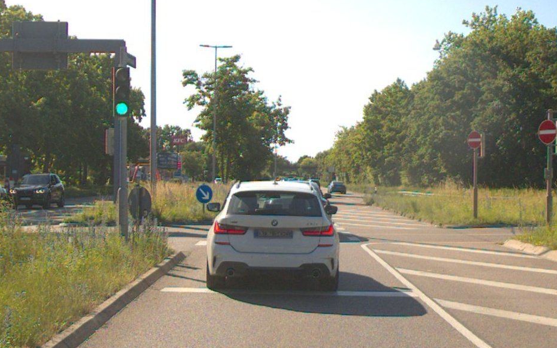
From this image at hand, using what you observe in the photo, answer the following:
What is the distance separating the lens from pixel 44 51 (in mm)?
33234

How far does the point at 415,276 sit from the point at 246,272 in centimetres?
426

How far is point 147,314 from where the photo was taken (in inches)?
420

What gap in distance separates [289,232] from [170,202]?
868 inches

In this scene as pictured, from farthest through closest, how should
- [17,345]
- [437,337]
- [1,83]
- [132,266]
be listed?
1. [1,83]
2. [132,266]
3. [437,337]
4. [17,345]

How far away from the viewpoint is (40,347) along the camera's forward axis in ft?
26.7

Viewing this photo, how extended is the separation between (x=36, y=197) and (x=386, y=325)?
4026 centimetres

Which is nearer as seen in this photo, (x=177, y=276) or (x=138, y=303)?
(x=138, y=303)

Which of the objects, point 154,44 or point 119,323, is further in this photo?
point 154,44

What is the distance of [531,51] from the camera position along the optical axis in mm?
75685

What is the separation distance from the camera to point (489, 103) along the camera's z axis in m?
78.6

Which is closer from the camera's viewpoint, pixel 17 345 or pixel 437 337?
pixel 17 345

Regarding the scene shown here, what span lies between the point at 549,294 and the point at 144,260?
606cm

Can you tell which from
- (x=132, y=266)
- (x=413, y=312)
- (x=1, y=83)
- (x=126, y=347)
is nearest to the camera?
(x=126, y=347)

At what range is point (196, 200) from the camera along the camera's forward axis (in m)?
37.7

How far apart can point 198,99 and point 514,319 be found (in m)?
66.2

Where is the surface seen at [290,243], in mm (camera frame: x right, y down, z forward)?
(149, 832, 12216)

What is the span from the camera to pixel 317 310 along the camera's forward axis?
11313 mm

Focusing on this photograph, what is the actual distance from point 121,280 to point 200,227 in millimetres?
16468

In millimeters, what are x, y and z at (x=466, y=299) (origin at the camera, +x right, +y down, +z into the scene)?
(2452, 1563, 12580)

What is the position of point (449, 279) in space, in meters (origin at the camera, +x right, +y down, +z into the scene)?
(2.66, 1.57, 14.98)

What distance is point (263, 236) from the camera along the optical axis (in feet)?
40.2

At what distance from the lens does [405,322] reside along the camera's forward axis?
1038 cm
